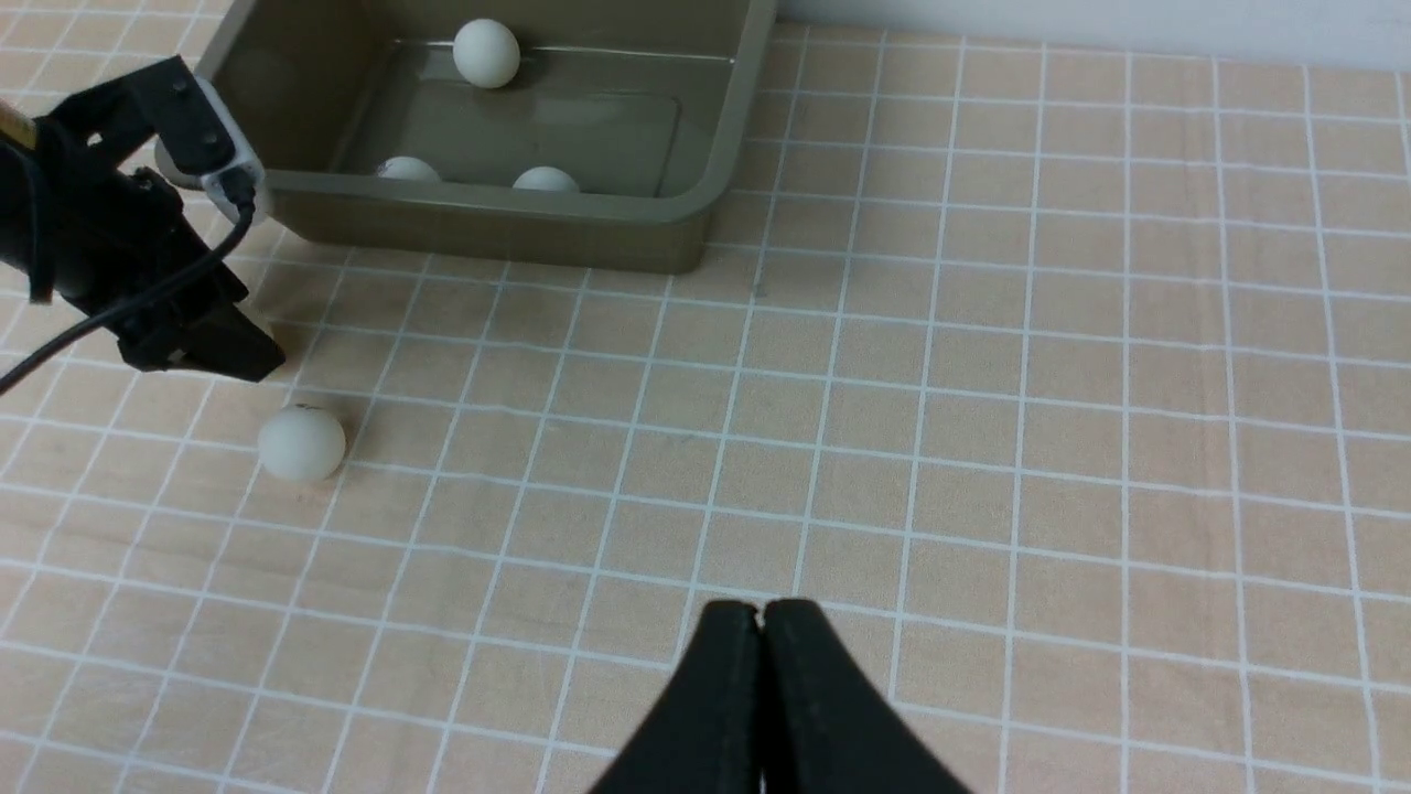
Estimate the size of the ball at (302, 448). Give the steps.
Physical size ≈ 3.9 cm
Edge pixels: (302, 404), (302, 482)
Size in the image = 482 - 404 = 78 px
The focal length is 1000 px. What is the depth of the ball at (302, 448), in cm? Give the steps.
Depth = focal length * physical size / size in the image = 1000 * 3.9 / 78 = 50.0 cm
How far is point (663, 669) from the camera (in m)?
0.45
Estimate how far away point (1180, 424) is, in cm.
48.1
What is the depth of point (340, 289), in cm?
57.4
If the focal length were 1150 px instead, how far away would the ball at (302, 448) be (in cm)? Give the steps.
Depth = focal length * physical size / size in the image = 1150 * 3.9 / 78 = 57.5 cm
